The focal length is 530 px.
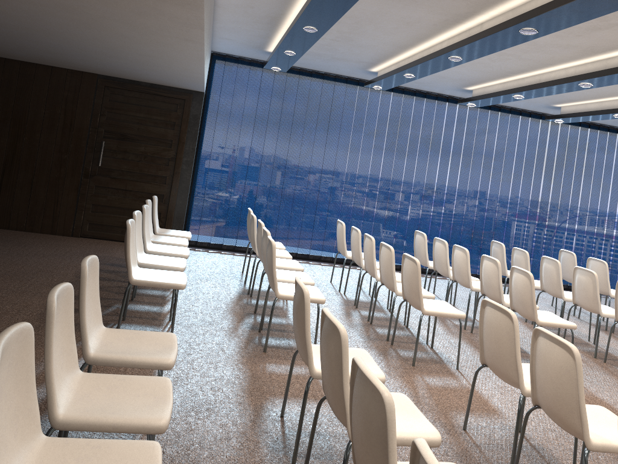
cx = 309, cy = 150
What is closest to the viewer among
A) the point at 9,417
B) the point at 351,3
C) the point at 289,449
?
the point at 9,417

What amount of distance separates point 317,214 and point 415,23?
427 cm

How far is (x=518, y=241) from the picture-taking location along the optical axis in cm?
954

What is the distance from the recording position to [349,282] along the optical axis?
7600 mm

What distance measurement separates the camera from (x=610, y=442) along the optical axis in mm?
2493

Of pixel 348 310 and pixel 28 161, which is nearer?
pixel 348 310

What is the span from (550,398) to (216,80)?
6.87 meters

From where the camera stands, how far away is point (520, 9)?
4.44 meters

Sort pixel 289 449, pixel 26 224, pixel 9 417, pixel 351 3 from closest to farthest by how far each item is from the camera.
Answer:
1. pixel 9 417
2. pixel 289 449
3. pixel 351 3
4. pixel 26 224

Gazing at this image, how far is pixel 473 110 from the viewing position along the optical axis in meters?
9.38

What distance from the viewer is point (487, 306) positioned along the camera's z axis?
3.31 metres

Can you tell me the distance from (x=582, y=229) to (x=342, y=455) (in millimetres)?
8449

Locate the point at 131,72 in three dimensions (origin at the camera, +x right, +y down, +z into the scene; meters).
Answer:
(-2.41, -1.06, 7.16)

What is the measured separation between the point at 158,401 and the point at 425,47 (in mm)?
5042

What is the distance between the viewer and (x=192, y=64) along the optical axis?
574cm

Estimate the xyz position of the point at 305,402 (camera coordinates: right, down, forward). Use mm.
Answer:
(-17, 1328, 2786)

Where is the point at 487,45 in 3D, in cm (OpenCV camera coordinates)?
(168, -98, 497)

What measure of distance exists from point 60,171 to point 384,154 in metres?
5.12

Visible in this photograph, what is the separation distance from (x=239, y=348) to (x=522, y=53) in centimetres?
430

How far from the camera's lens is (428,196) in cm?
920

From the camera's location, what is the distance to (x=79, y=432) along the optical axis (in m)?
2.75

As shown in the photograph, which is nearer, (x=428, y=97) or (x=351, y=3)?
(x=351, y=3)
